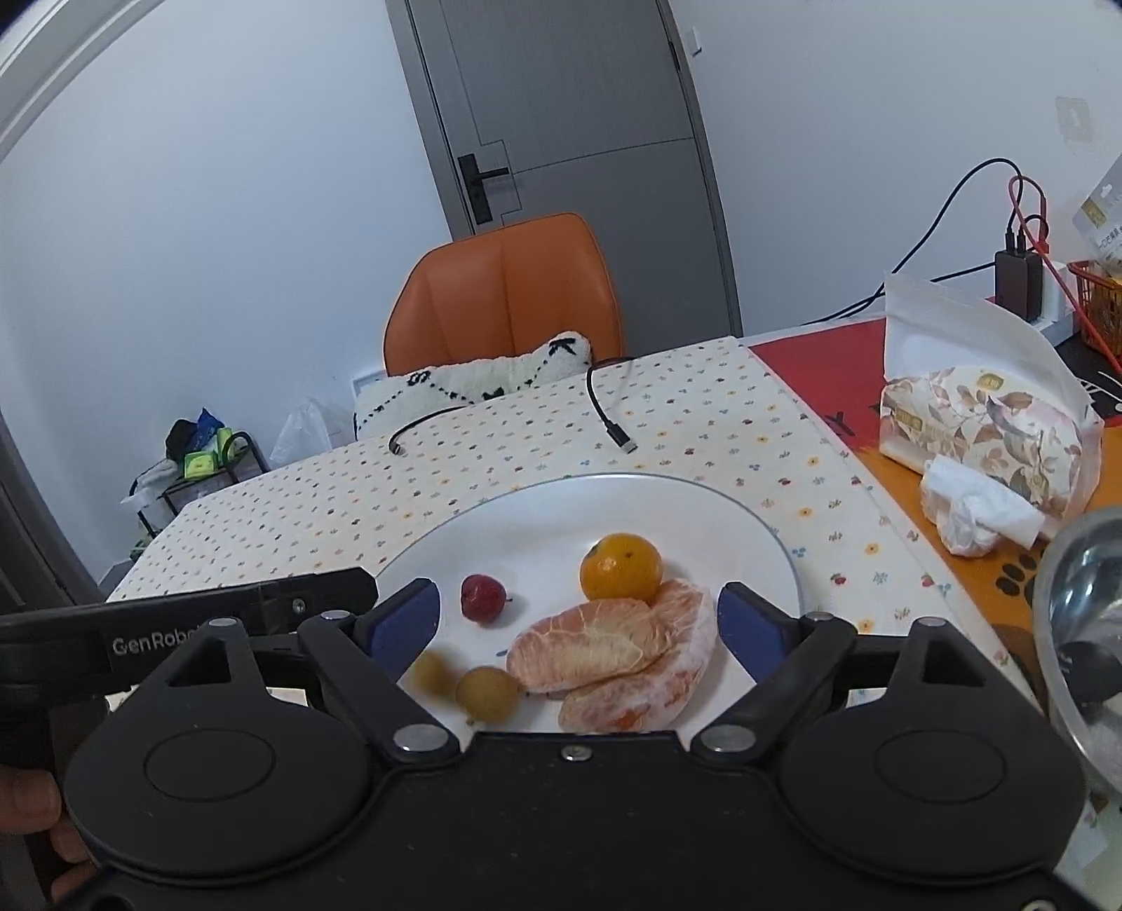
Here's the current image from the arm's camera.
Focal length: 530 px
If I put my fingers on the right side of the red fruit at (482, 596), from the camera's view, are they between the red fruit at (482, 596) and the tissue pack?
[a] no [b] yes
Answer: b
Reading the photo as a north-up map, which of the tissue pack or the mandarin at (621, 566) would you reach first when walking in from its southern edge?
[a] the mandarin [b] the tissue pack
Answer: a
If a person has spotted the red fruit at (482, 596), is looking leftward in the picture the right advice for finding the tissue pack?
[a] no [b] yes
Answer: a
